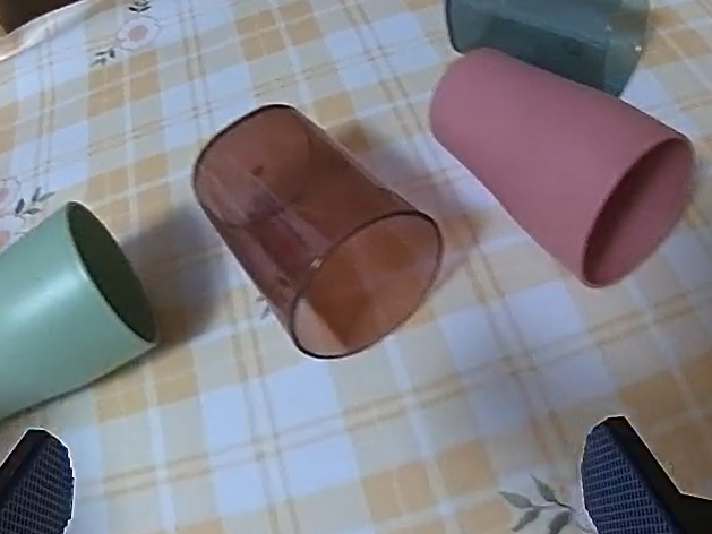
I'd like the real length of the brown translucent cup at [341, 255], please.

10.7cm

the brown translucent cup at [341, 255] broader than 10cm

no

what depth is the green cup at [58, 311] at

25.6cm

